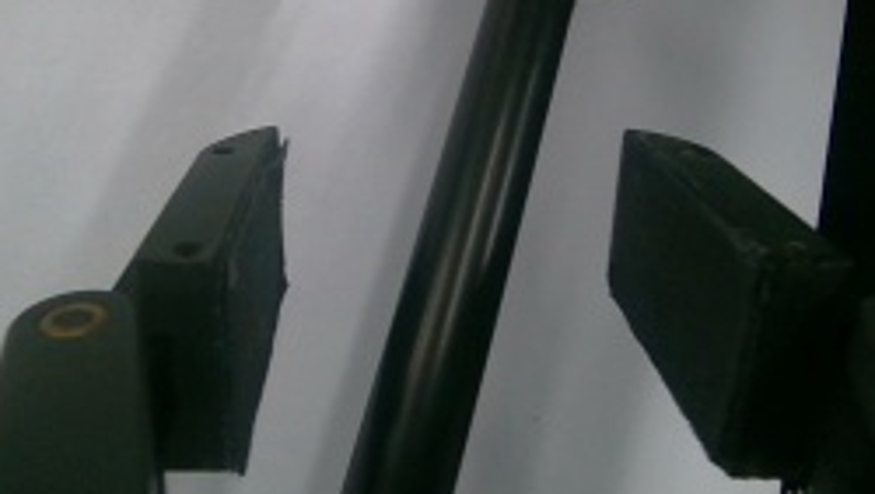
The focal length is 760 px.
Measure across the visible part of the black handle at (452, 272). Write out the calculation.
Actual size ≈ 1.1 cm
Opposite edges: (416, 263), (503, 287)
Apparent size = sqrt((503 - 416)^2 + (287 - 263)^2) = 90 px
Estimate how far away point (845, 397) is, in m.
0.068
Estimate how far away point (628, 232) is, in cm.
9.7
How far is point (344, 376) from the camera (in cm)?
14.6
